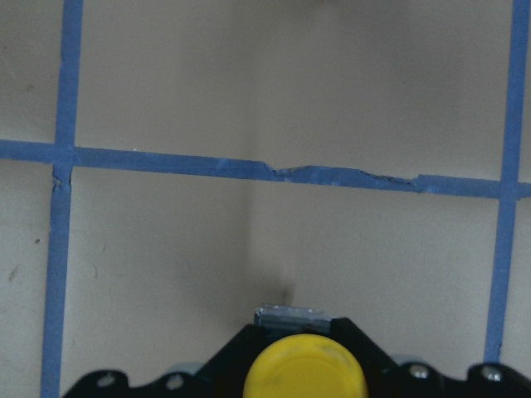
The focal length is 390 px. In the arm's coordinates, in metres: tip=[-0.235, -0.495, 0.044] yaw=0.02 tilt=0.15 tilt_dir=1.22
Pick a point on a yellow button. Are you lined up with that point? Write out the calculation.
Yellow button: at (306, 366)
Going straight down, the gripper lands at: (295, 337)
Gap right in the picture ≈ -0.001 m
Gap up in the picture ≈ 0.004 m
Picture right, in the arm's axes = (cos(yaw), sin(yaw)) = (cos(0.02), sin(0.02)) = (1.000, 0.020)
Picture up, in the arm's axes = (-sin(yaw), cos(yaw)) = (-0.020, 1.000)
Move = gap right × picture right + gap up × picture up = -0.001 × (1.000, 0.020) + 0.004 × (-0.020, 1.000) = (-0.001, 0.004) m
Target = tip + move = (-0.235, -0.495) + (-0.001, 0.004) = (-0.236, -0.491) m
Distance to move = √((-0.001)² + 0.004²) = 0.004 m
Lined up (within 0.02 m)? 0.004 < 0.02, so yes
